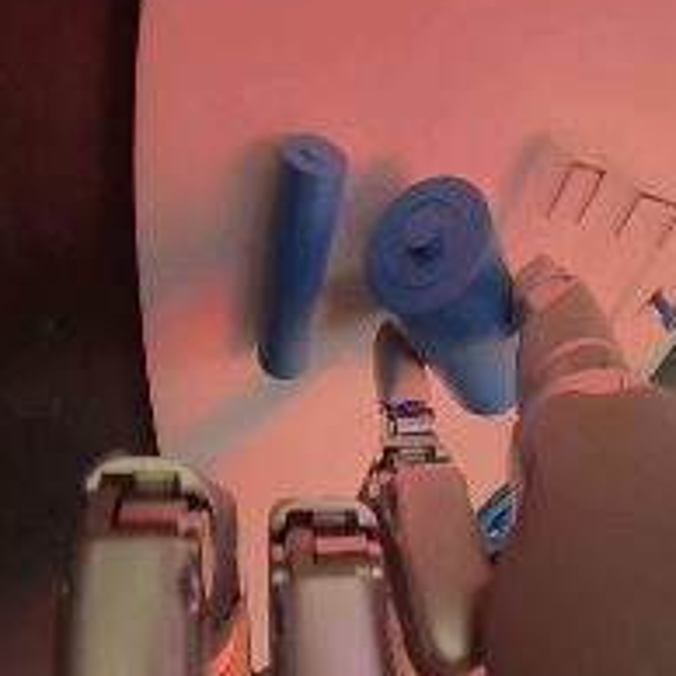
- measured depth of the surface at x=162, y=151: 9.4 centimetres
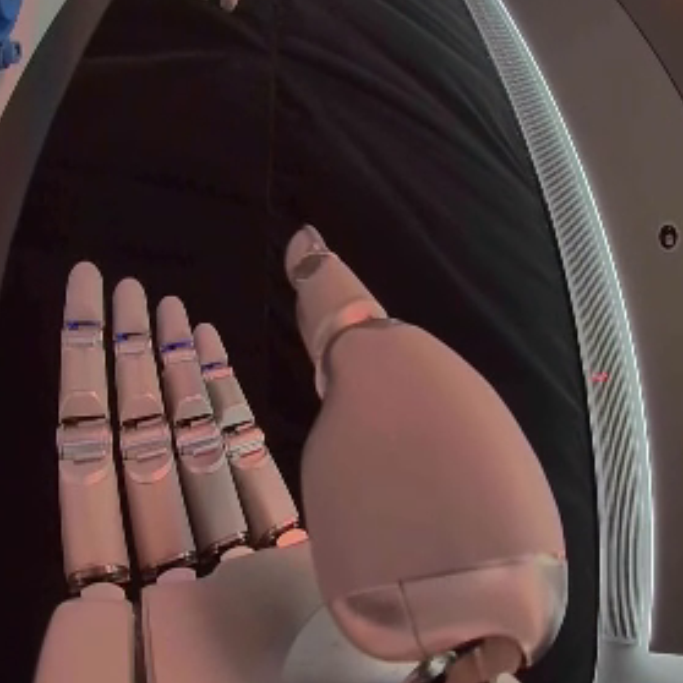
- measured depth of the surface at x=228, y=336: 51.5 centimetres
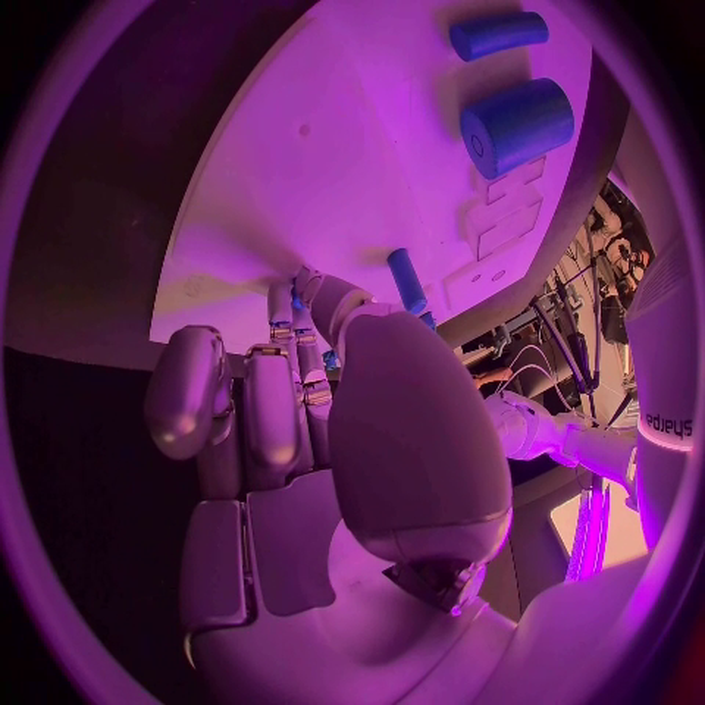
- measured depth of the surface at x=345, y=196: 9.8 centimetres
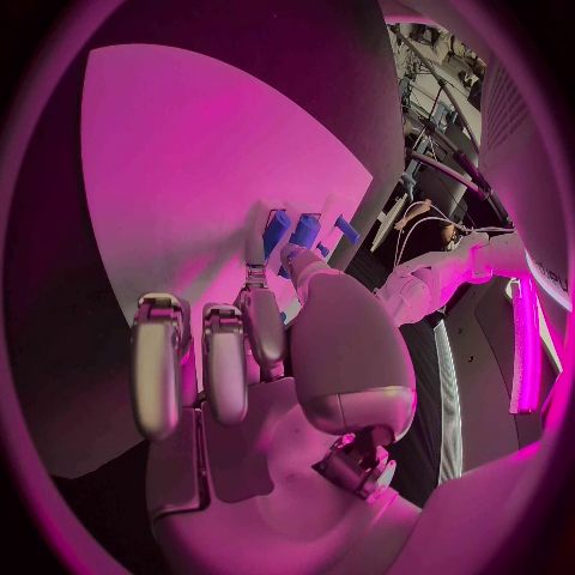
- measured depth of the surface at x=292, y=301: 36.8 centimetres
